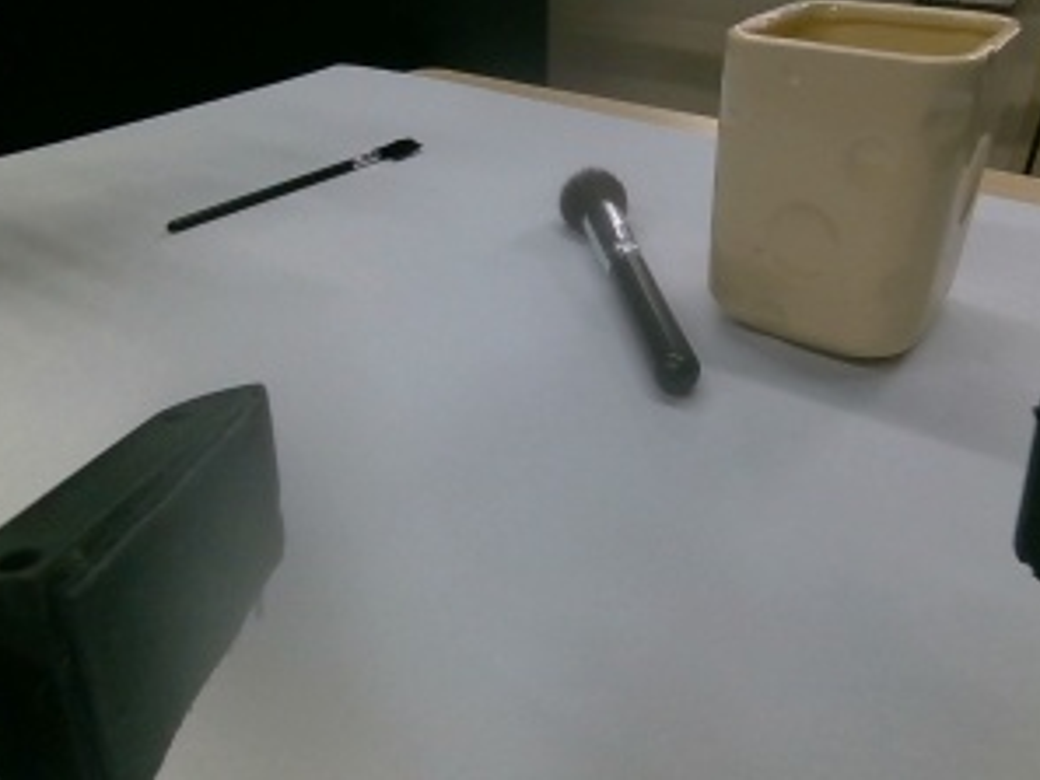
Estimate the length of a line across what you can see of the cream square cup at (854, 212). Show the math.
True size ≈ 13.4 cm
Edge pixels: (840, 355), (875, 3)
Apparent size = √((875 − 840)² + (355 − 3)²) = 354 px
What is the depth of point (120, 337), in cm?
30.9
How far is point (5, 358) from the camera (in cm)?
29.8
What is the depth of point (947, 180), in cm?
23.4
